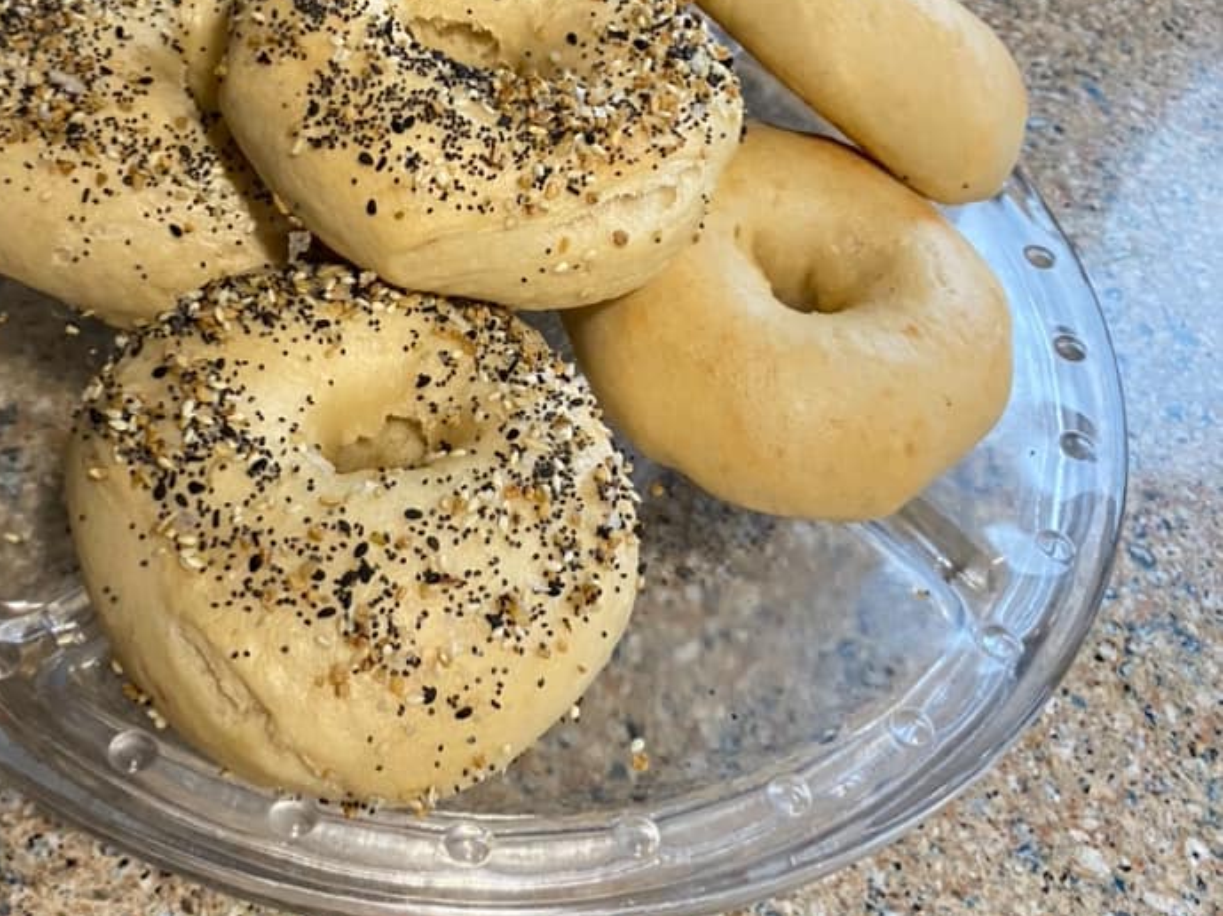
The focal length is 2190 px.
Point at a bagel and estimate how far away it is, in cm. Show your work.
Pixel: (348, 531)
Opposite edges: (82, 407), (609, 652)
Size in pixels = sqrt((609 - 82)**2 + (652 - 407)**2) = 581 px
Real size ~ 11.0 cm
Distance from the camera = focal length * real size / size in pixels = 2190 * 11.0 / 581 = 41.5 cm
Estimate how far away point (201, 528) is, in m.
0.409
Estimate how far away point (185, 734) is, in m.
0.407
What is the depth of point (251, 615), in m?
0.400
